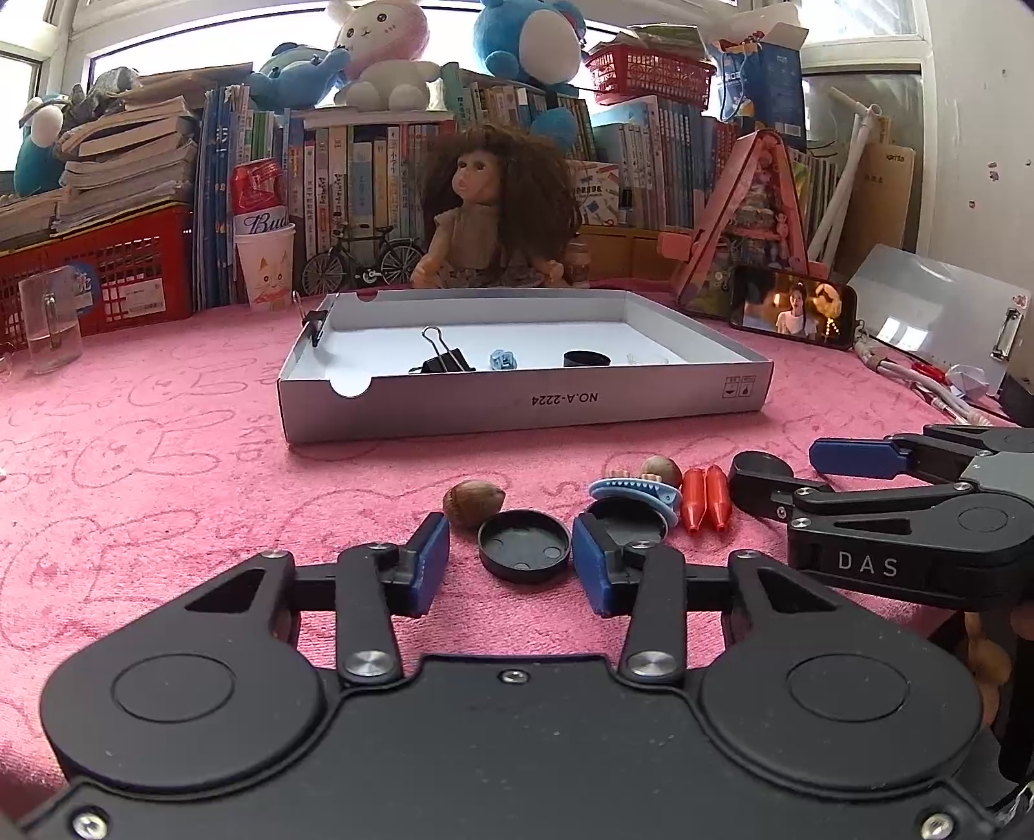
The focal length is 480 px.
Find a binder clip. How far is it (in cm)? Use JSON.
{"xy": [441, 358], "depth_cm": 30.9}
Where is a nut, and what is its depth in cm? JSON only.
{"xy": [472, 502], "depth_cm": 17.6}
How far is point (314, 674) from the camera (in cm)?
5.4
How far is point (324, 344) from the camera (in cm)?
36.4
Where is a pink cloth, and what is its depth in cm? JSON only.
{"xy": [161, 464], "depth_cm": 20.2}
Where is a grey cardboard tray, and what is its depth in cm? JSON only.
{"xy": [517, 405], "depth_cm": 25.0}
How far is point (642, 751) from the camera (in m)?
0.043
